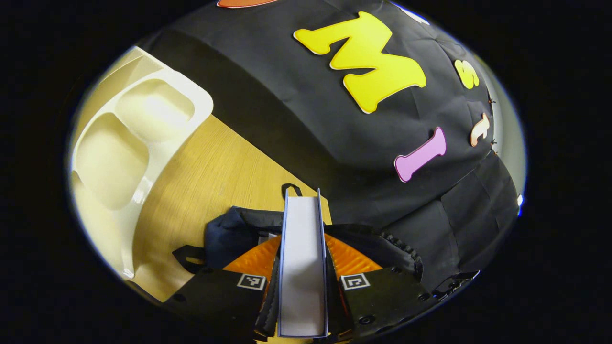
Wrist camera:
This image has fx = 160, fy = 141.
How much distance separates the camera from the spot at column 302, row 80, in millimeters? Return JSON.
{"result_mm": 292}

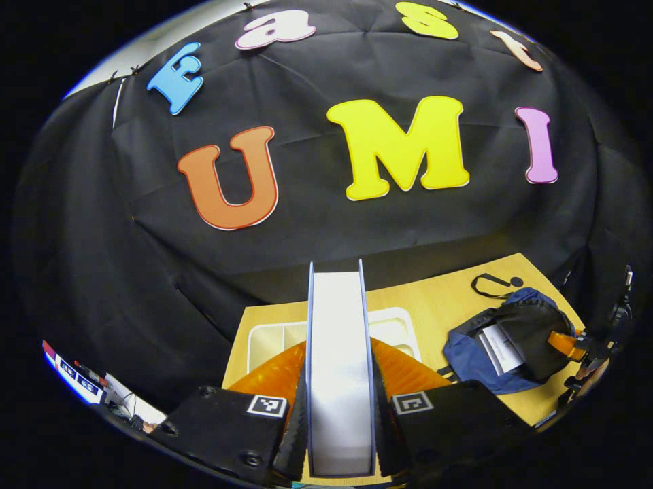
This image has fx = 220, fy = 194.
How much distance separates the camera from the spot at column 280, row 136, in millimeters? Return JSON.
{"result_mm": 327}

